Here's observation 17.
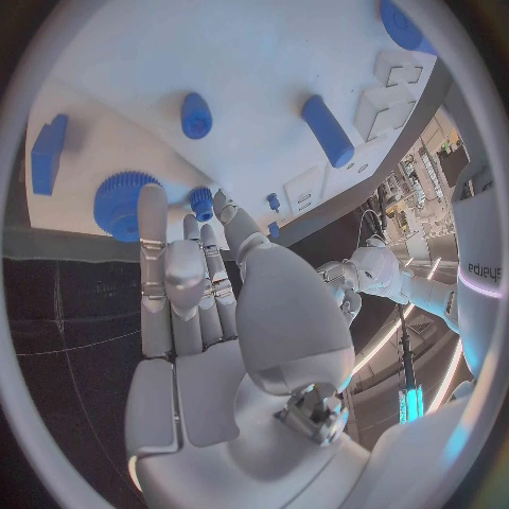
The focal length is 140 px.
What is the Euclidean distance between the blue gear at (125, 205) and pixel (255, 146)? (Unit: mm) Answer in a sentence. The real-world distance between the blue gear at (125, 205) and pixel (255, 146) is approximately 96 mm.
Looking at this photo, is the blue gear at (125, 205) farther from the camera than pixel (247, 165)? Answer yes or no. No
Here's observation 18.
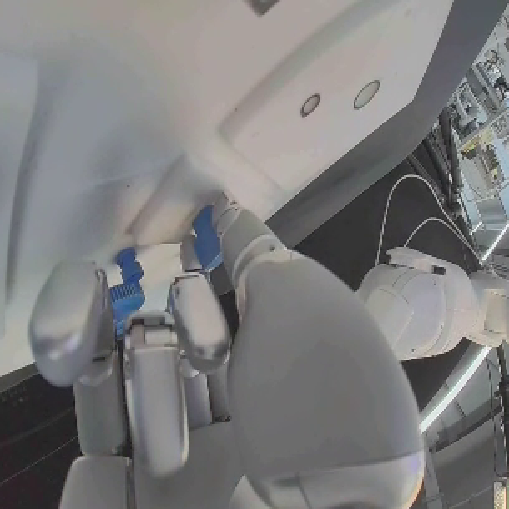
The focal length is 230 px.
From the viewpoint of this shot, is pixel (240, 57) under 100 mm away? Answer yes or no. Yes
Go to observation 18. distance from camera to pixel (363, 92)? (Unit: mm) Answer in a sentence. The image puts pixel (363, 92) at a depth of 119 mm.
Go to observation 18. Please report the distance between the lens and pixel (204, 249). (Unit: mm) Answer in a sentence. The image puts pixel (204, 249) at a depth of 130 mm.
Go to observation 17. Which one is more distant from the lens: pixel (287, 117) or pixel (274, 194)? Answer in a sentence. Between pixel (287, 117) and pixel (274, 194), the greater distance from the camera belongs to pixel (274, 194).
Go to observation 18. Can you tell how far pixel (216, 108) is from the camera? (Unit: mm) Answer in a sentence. The z-distance from the camera to pixel (216, 108) is 86 mm.
